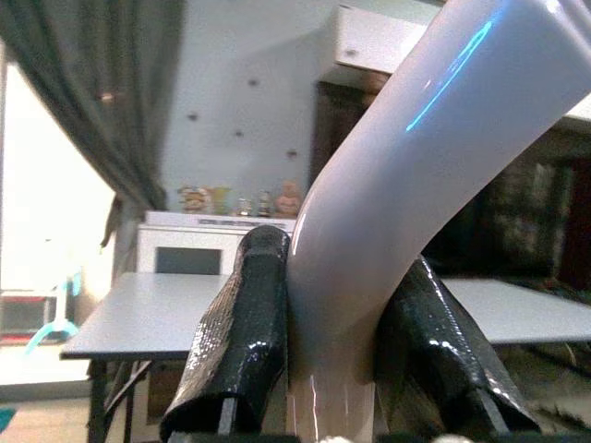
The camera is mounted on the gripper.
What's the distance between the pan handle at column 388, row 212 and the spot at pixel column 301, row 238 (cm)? 1.6
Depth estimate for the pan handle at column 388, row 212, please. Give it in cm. 6.0
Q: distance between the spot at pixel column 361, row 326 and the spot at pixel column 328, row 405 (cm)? 2.1
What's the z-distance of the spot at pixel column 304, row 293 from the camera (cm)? 6.7
